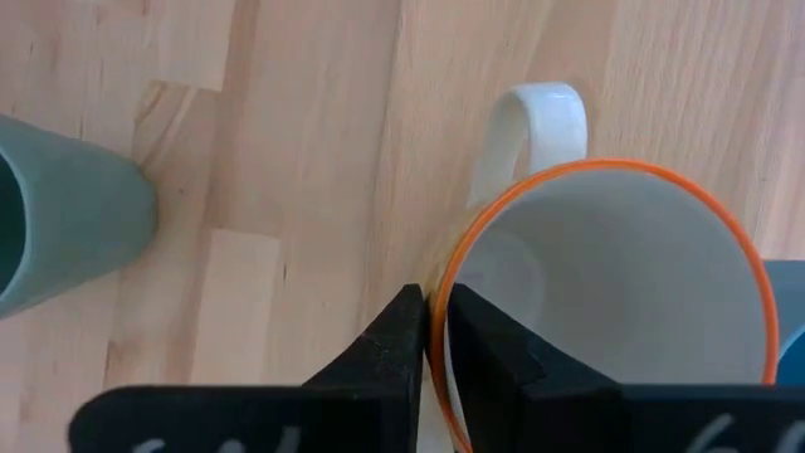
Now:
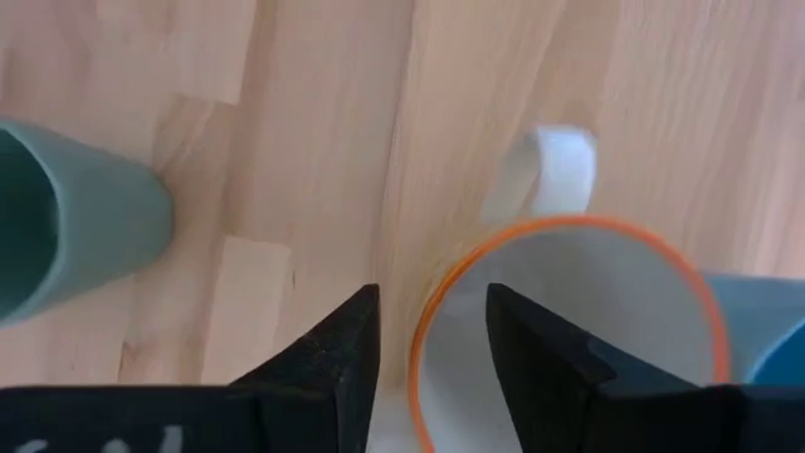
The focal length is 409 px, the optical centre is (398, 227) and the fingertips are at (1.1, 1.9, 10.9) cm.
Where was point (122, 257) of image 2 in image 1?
[101, 253]
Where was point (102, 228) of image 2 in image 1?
[75, 222]
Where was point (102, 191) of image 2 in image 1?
[74, 184]
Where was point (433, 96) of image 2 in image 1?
[424, 82]
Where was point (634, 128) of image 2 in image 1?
[637, 110]
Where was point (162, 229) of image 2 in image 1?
[145, 223]
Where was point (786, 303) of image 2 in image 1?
[800, 291]
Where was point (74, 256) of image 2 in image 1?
[45, 251]
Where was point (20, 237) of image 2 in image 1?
out of view
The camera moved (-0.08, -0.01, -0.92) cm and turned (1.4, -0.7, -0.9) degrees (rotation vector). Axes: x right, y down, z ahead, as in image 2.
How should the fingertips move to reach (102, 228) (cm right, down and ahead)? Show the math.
Same point in image 1: (75, 222)
Lens distortion: small
Without the rotation = (75, 222) rotated by (-1.4, 0.7, 0.9) degrees = (83, 227)
Shift in x = 83 - 102 = -19 px
Pixels from centre = 83 - 398 = -315 px
Depth = (focal length * move right - pixels from centre * move ahead) / shift = (409 * (-0.08) - (-315) * (-0.92)) / (-19) = (-32.72 - 289.8) / (-19) = -322.52 / (-19) = 17.0 cm
Right of the camera: about -12.5 cm
Down from the camera: about 0.0 cm
Offset = (right, down, depth) - fingertips = (-12.5, 0.0, 17.0) - (1.1, 1.9, 10.9) = (-13.6, -1.9, 6.1) cm
Between the fingers? no
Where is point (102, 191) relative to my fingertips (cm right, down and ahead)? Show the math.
Same point in image 1: (74, 184)
Lens distortion: small
Without the rotation = (74, 184) rotated by (-1.4, 0.7, 0.9) degrees = (83, 189)
Shift in x = 83 - 102 = -19 px
Pixels from centre = 83 - 398 = -315 px
Depth = (focal length * move right - pixels from centre * move ahead) / shift = (409 * (-0.08) - (-315) * (-0.92)) / (-19) = (-32.72 - 289.8) / (-19) = -322.52 / (-19) = 17.0 cm
Right of the camera: about -12.5 cm
Down from the camera: about -1.5 cm
Offset = (right, down, depth) - fingertips = (-12.5, -1.5, 17.0) - (1.1, 1.9, 10.9) = (-13.6, -3.4, 6.1) cm
Between the fingers? no
